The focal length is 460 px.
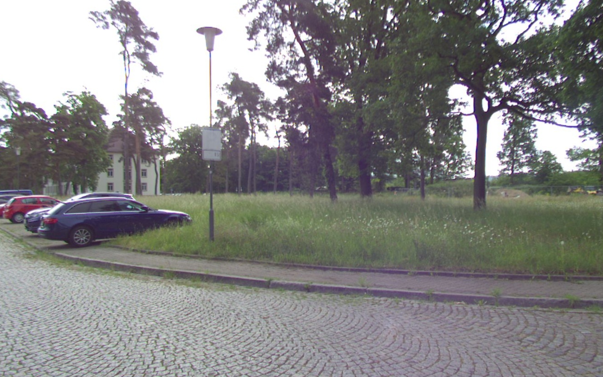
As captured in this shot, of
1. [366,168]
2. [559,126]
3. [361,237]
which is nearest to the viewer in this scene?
[361,237]

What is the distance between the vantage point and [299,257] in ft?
30.8

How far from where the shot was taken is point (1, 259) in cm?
1165

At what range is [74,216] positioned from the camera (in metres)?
13.8

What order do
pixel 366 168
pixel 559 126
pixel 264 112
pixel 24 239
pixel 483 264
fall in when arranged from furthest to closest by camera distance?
pixel 264 112, pixel 366 168, pixel 559 126, pixel 24 239, pixel 483 264

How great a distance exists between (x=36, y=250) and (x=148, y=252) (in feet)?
15.8

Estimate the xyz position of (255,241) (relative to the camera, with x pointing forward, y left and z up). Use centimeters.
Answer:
(1050, 104, -117)

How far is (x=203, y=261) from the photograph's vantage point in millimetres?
10257

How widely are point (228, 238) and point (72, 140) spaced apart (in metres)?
73.6

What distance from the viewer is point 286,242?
10002 mm

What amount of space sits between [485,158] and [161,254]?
17.7 meters

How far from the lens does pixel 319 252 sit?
964 cm

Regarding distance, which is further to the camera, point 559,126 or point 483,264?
point 559,126

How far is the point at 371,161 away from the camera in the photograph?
132 ft

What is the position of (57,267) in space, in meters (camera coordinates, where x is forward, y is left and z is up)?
(10.32, 5.40, -1.70)

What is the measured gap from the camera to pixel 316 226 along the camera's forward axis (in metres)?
11.9

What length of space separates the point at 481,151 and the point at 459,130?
3886 millimetres

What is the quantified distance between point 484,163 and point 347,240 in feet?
51.6

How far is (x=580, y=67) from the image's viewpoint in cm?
1115

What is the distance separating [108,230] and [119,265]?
15.6 ft

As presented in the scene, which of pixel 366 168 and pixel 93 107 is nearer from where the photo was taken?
pixel 366 168

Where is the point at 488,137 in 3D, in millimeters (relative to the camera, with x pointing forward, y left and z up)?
(23108, -9609, 2541)

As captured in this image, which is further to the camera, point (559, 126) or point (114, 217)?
point (559, 126)
